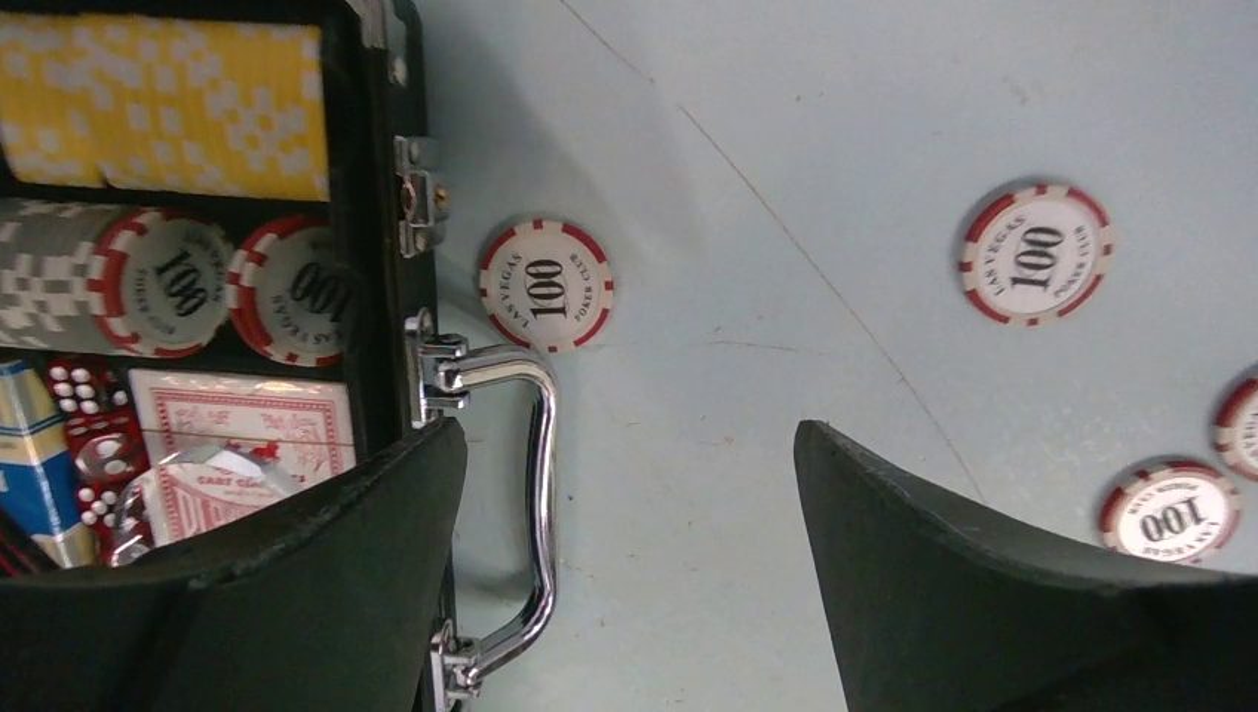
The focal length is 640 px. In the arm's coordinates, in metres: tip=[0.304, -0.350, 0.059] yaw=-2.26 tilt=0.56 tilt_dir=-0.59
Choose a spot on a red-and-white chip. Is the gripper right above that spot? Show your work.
Red-and-white chip: at (1037, 238)
Going straight down, the gripper lands at: (635, 361)
Offset right in the picture ≈ 0.113 m
Offset up in the picture ≈ 0.040 m
Picture right, in the arm's axes = (cos(yaw), sin(yaw)) = (cos(-2.26), sin(-2.26)) = (-0.636, -0.772)
Picture up, in the arm's axes = (-sin(yaw), cos(yaw)) = (0.772, -0.636)
Move = offset right × picture right + offset up × picture up = 0.113 × (-0.636, -0.772) + 0.040 × (0.772, -0.636) = (-0.041, -0.113) m
New position = tip + move = (0.304, -0.350) + (-0.041, -0.113) = (0.263, -0.463) m
Length of the move = √((-0.041)² + (-0.113)²) = 0.120 m
Lined up (within 0.02 m)? 0.120 ≥ 0.02, so no
